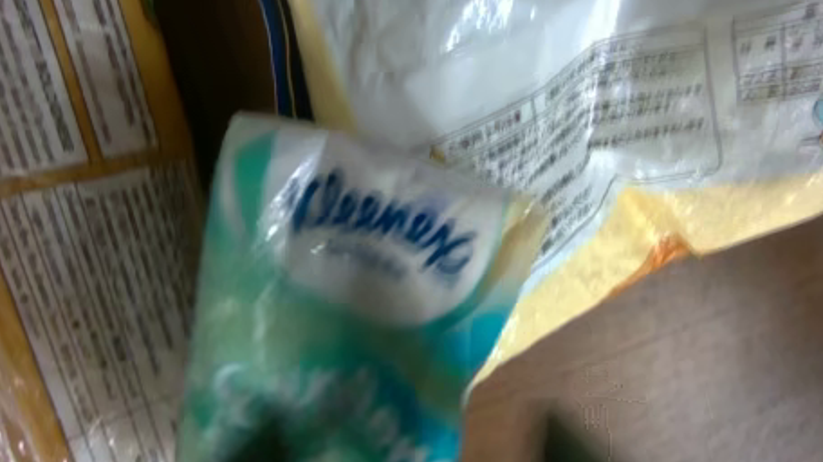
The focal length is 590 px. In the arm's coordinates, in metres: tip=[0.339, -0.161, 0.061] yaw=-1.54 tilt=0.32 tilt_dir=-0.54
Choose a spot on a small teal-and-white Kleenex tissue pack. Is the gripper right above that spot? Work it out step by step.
Small teal-and-white Kleenex tissue pack: pixel (369, 249)
Spot straight below the gripper: (411, 432)
Offset right in the image ≈ -0.006 m
Offset up in the image ≈ 0.028 m
Image right, in the arm's axes = (cos(yaw), sin(yaw)) = (cos(-1.54), sin(-1.54)) = (0.031, -1.000)
Image up, in the arm's axes = (-sin(yaw), cos(yaw)) = (1.000, 0.031)
Move = offset right · image right + offset up · image up = -0.006 · (0.031, -1.000) + 0.028 · (1.000, 0.031) = (0.028, 0.007) m
Goal = tip + move = (0.339, -0.161) + (0.028, 0.007) = (0.367, -0.154) m
Length of the move = √(0.028² + 0.007²) = 0.029 m
Lined up (within 0.02 m)? 0.029 ≥ 0.02, so no
